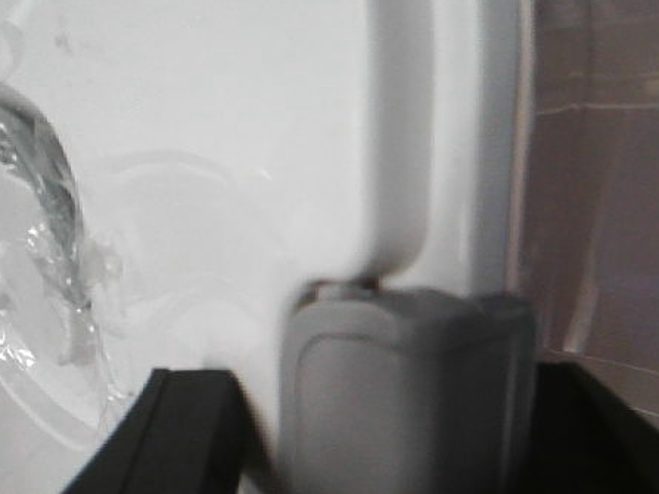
Please tell me the depth of the bin at (210, 108) as seen from the camera.
Answer: ~9.9 centimeters.
Check: point (83, 437) nearer than 40 centimeters to camera? Answer yes or no.
Answer: Yes.
Depth of point (441, 21) from the viewer?
Answer: ~7.8 centimeters.
Could you estimate how far point (438, 261) is from the camera?
Answer: ~8.4 centimeters.
is point (159, 205) nearer to camera compared to point (482, 204)
Answer yes or no.
Answer: No.
whether point (506, 373) is farther from the viewer than point (636, 214)
Answer yes or no.
Answer: No.
Compute the norm of the vector from point (506, 373) to point (159, 205).
Answer: ~6.2 centimeters.
